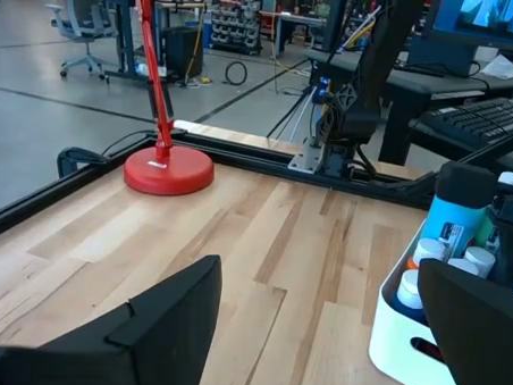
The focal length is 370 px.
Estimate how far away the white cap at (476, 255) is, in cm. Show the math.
Physical span ≈ 2.8 cm
Endpoints: (468, 247), (491, 270)
Span in the image = √((491 − 468)² + (270 − 247)²) = 33 px
Distance from the camera = focal length × physical span / span in the image = 370 × 2.8 / 33 = 31.4 cm
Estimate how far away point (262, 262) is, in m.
0.465
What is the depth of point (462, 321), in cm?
8.5
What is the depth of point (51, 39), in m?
5.012
